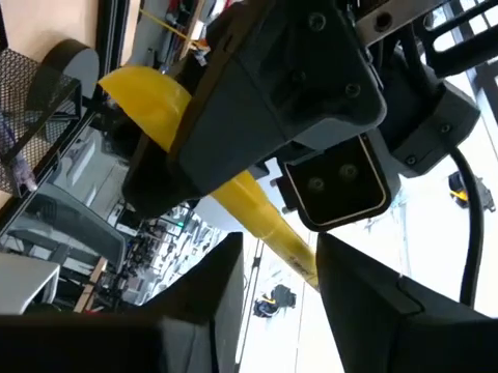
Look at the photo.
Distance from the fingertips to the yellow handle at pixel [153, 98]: 0.059 m.
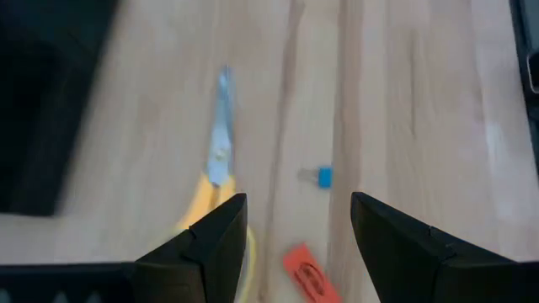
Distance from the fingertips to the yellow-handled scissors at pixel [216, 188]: 0.103 m.
